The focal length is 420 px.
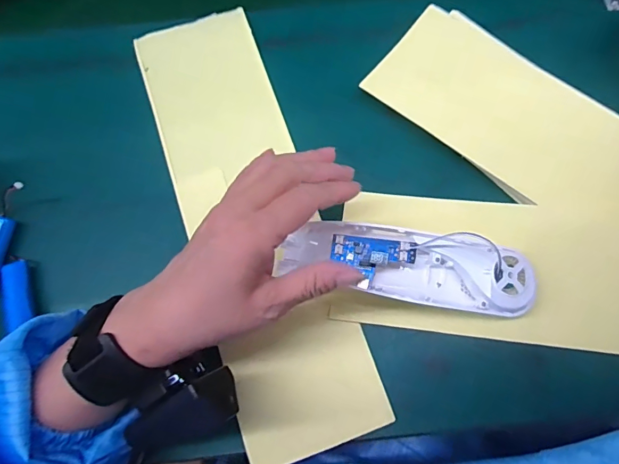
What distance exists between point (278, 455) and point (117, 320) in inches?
6.00

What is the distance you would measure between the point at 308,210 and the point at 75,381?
0.154 metres

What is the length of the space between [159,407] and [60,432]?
0.176ft

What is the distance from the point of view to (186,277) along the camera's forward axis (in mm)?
236

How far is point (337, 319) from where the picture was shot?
330 mm

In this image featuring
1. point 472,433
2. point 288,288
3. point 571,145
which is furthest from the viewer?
point 571,145

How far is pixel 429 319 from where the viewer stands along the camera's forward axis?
324 millimetres

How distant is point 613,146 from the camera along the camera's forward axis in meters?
0.328

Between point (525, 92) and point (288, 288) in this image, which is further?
point (525, 92)

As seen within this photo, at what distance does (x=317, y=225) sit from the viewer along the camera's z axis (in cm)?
31.9

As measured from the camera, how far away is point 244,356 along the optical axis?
32.7 cm

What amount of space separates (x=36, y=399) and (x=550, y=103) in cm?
41.8

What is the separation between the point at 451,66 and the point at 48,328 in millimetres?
362

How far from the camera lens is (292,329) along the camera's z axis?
0.331 m

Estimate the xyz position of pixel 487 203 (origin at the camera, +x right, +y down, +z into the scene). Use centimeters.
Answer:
(14.9, -2.4, 34.1)

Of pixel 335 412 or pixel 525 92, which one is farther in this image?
pixel 525 92

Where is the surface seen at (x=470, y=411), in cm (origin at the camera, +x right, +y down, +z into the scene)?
(11.8, 13.1, 29.9)

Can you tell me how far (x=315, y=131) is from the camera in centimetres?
37.5

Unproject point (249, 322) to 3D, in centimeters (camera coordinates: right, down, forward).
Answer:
(-3.2, 5.0, 23.7)

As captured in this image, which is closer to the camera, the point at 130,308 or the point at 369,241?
the point at 130,308

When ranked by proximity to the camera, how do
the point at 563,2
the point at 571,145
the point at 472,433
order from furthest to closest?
the point at 563,2, the point at 571,145, the point at 472,433

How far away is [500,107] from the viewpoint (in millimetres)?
355

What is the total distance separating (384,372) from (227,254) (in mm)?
162
